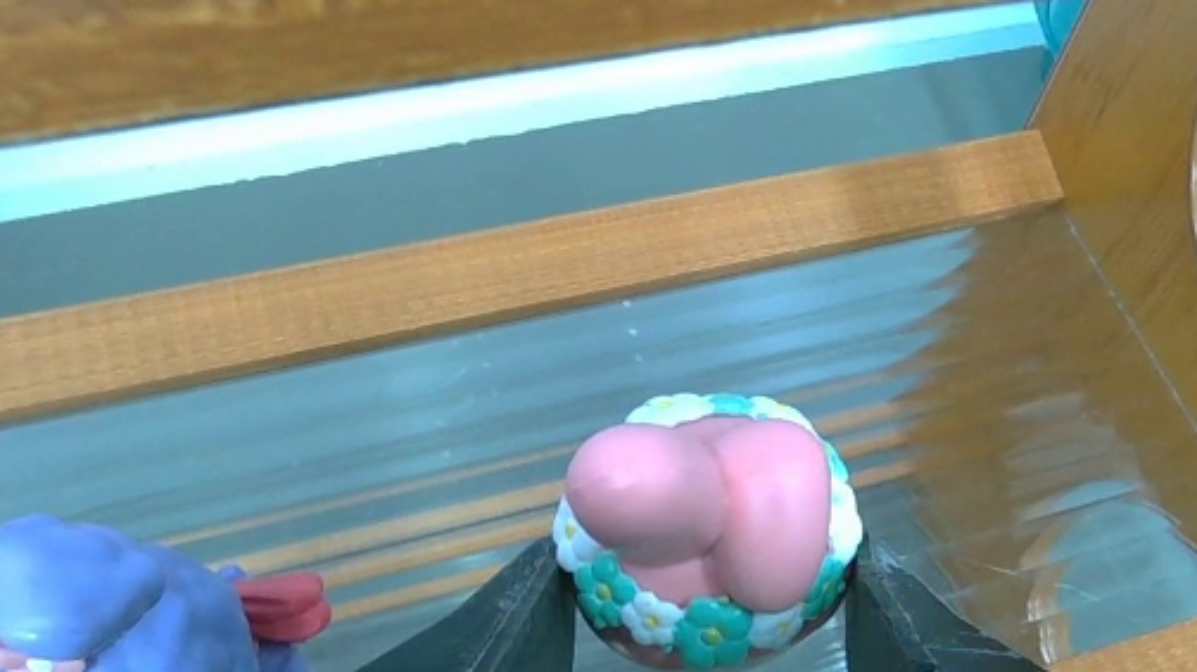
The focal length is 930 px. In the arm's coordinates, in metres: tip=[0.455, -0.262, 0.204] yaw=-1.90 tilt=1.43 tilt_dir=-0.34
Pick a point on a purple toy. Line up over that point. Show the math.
Purple toy: at (103, 630)
Where the gripper would land: (709, 562)
Gap right in the picture ≈ -0.066 m
Gap up in the picture ≈ -0.030 m
Picture right, in the arm's axes = (cos(yaw), sin(yaw)) = (cos(-1.90), sin(-1.90)) = (-0.323, -0.946)
Picture up, in the arm's axes = (-sin(yaw), cos(yaw)) = (0.946, -0.323)
Move = gap right · picture right + gap up · picture up = -0.066 · (-0.323, -0.946) + (-0.030) · (0.946, -0.323) = (-0.007, 0.072) m
Target = tip + move = (0.455, -0.262) + (-0.007, 0.072) = (0.448, -0.190) m
Distance to move = √((-0.007)² + 0.072²) = 0.072 m
Lined up before moving (within 0.02 m)? 0.072 ≥ 0.02, so no
